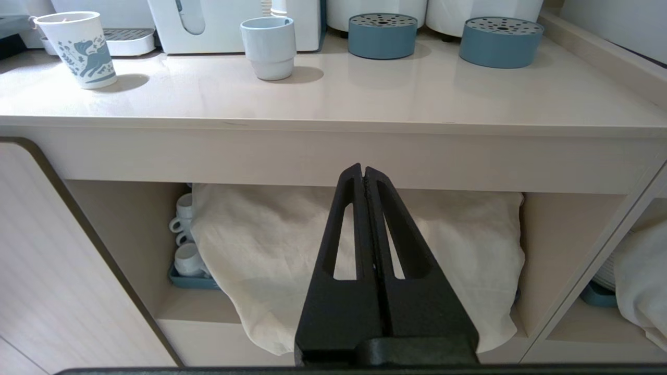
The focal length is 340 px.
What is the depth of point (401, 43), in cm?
56.0
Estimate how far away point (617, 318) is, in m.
0.726
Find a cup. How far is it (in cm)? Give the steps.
Position in the image: (267, 32)
Edge pixels: (245, 51), (295, 45)
Size in the image = √((295 − 245)² + (51 − 45)²) = 50 px
True size ≈ 7.1 cm
Depth = focal length × true size ÷ size in the image = 340 × 7.1 ÷ 50 = 48.3 cm
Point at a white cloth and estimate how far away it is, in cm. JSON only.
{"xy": [258, 223], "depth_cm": 71.9}
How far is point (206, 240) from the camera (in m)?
0.722
